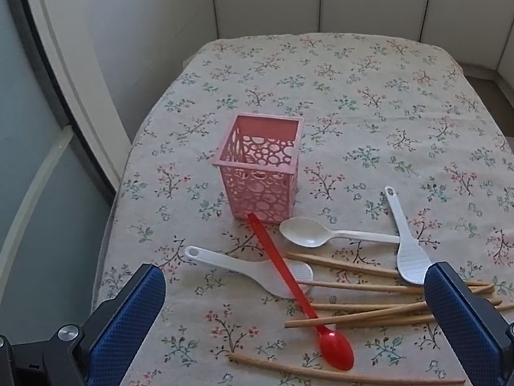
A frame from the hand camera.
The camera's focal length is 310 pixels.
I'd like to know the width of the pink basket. About 7.9cm
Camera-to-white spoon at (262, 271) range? About 31.4cm
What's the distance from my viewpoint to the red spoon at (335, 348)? About 25.8cm
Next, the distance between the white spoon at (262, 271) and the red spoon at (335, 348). About 11.0cm
